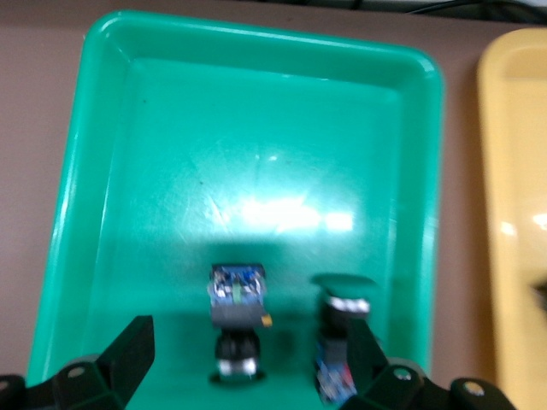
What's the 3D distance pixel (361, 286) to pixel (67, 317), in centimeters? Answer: approx. 19.4 centimeters
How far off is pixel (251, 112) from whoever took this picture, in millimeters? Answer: approx. 249 millimeters
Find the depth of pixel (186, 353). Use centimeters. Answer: approx. 23.0 centimeters
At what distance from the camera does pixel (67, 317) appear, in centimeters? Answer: approx. 21.2 centimeters
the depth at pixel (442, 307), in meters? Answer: approx. 0.243 meters
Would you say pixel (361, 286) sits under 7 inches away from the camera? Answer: no
